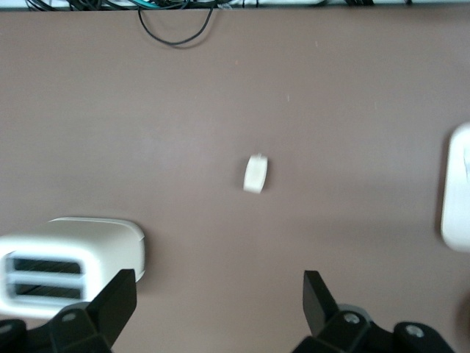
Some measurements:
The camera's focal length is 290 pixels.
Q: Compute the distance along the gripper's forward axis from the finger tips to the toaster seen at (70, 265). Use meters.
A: 0.29
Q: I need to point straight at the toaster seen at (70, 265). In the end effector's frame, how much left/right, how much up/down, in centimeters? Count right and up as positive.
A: [-26, -10]
